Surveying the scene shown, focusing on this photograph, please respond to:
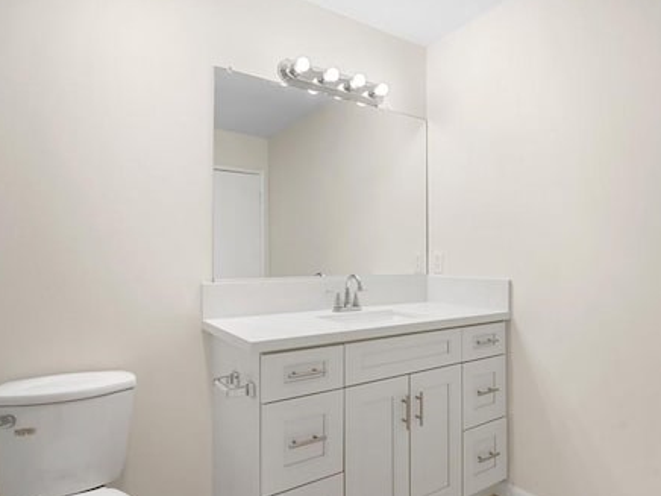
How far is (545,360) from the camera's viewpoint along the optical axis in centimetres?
177

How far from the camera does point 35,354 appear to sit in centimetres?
152

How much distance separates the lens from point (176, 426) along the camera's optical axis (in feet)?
5.63

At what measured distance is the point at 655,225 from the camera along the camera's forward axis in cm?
140

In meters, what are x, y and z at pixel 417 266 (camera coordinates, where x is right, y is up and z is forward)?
(0.49, -0.10, 2.36)

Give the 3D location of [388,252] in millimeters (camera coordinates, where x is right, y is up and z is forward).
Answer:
(319, -26, 2281)

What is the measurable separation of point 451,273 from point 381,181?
24.2 inches

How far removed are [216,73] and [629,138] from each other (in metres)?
1.62

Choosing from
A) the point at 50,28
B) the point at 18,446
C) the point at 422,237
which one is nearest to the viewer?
the point at 18,446

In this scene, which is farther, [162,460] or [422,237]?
[422,237]

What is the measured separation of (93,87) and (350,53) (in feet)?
3.83

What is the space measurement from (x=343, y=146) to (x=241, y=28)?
67 cm

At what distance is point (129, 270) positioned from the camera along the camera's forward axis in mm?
1658

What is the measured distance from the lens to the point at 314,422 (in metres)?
1.41

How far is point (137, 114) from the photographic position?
1687mm

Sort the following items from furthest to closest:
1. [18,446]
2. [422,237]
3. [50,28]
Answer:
1. [422,237]
2. [50,28]
3. [18,446]

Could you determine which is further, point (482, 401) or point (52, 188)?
point (482, 401)

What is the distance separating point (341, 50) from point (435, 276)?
1248mm

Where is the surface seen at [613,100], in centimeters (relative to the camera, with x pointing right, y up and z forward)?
(106, 55, 154)

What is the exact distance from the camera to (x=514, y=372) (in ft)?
6.24

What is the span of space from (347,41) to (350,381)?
1.64 metres

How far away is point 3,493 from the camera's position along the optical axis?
133 cm

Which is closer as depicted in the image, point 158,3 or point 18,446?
point 18,446
